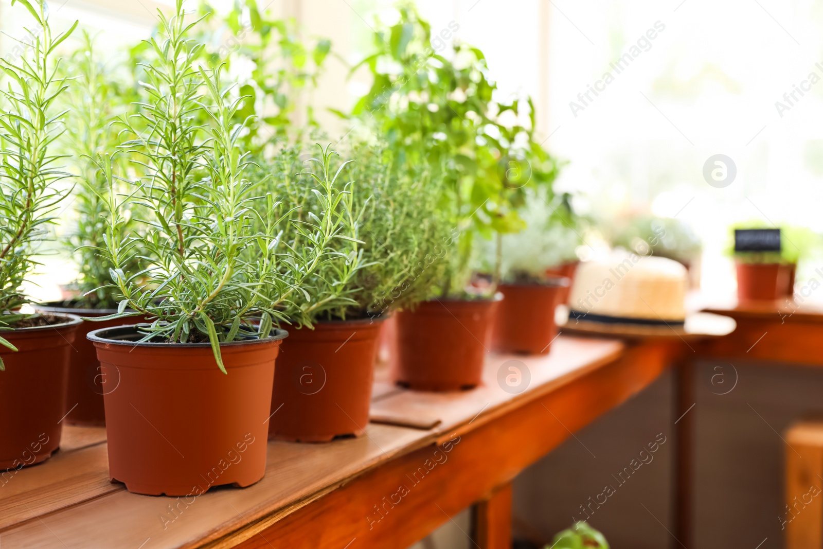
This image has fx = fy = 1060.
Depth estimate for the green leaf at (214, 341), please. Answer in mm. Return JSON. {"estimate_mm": 670}
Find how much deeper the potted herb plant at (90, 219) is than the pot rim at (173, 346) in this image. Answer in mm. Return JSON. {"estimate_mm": 191}
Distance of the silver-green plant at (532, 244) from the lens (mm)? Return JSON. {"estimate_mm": 1344}
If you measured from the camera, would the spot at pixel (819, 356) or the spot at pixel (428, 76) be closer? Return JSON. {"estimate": "spot at pixel (428, 76)"}
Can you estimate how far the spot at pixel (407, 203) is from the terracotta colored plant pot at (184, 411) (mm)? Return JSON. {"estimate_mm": 277}
